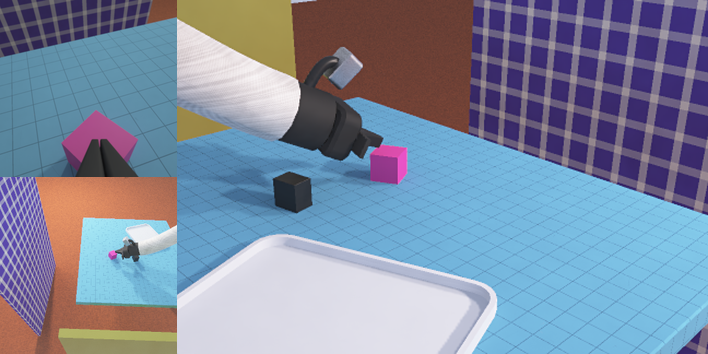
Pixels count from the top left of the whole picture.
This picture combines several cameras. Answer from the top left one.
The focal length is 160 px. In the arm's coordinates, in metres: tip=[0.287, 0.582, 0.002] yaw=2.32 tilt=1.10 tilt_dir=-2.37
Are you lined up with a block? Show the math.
Block: at (98, 131)
Going straight down, the gripper lands at: (98, 157)
Offset right in the image ≈ 0.001 m
Offset up in the image ≈ 0.018 m
Image right, in the arm's axes = (cos(yaw), sin(yaw)) = (cos(2.32), sin(2.32)) = (-0.681, 0.732)
Image up, in the arm's axes = (-sin(yaw), cos(yaw)) = (-0.732, -0.681)
Move = offset right * image right + offset up * image up = 0.001 * (-0.681, 0.732) + 0.018 * (-0.732, -0.681) = (-0.014, -0.012) m
Goal = tip + move = (0.287, 0.582) + (-0.014, -0.012) = (0.273, 0.570) m
Distance to move = sqrt((-0.014)^2 + (-0.012)^2) = 0.018 m
Lined up (within 0.02 m)? 0.018 < 0.02, so yes
